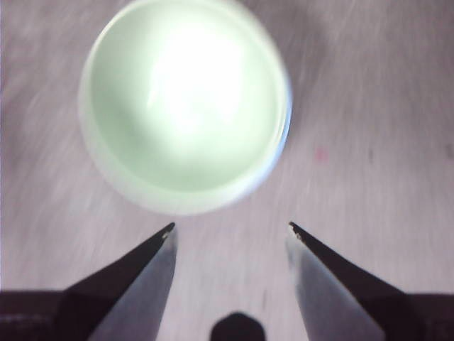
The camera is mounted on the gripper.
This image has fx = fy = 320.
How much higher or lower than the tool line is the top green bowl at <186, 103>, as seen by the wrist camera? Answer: A correction of 2.4 centimeters up.
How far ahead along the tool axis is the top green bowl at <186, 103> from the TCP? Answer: I'd say 17.3 centimeters.
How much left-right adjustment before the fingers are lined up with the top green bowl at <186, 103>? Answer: 4.1 centimeters left.
